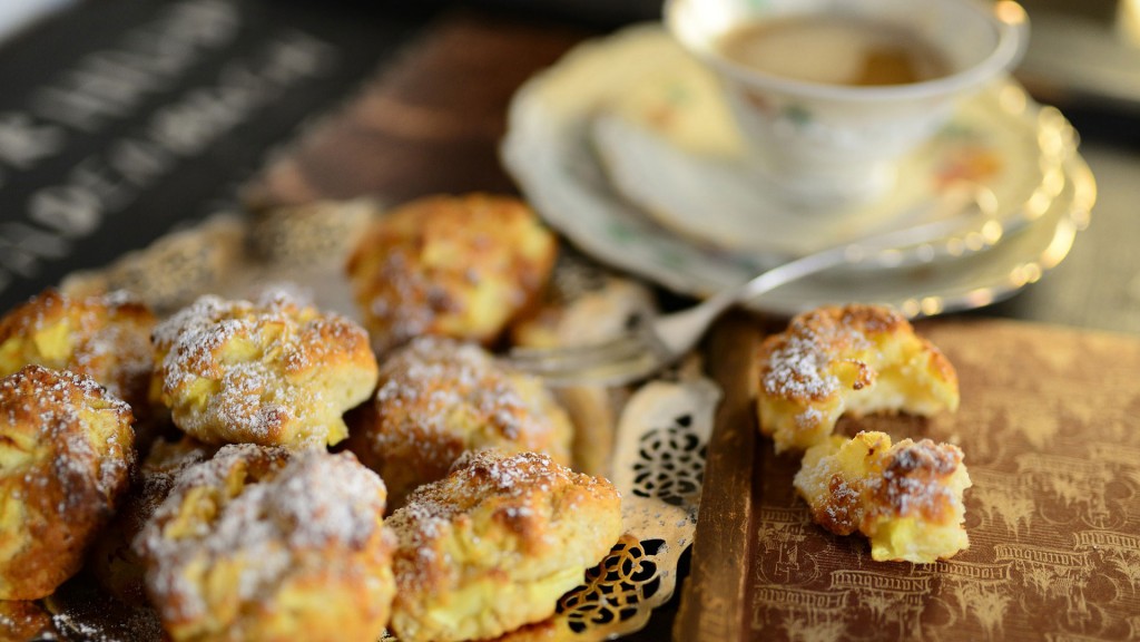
The spot at 392,23 sits deeper in the scene than the stacked plate at 734,226, by 17.7 centimetres.
Relative to the camera, the saucer at 715,268 sits at a depth of 43.2 centimetres.
From where the picture was taken, the broken scone piece at 846,373 is about 34.9 centimetres away.
In this image, the depth of the spot at 671,348 is roughly 39.9 centimetres.
Of the spot at 785,244 and the golden brown scone at 454,412, the one in front from the camera's view is the golden brown scone at 454,412.
The range from the camera to the spot at 700,16 is 47.2 centimetres.
The segment joining the broken scone piece at 846,373 and the spot at 392,23 has a length of 34.6 centimetres.
